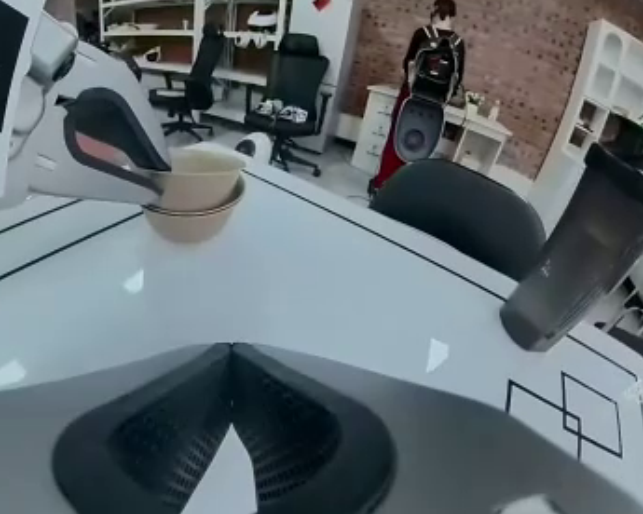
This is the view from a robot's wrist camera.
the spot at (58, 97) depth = 0.091 m
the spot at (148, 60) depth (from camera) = 2.518 m
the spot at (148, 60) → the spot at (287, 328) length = 3.979 m
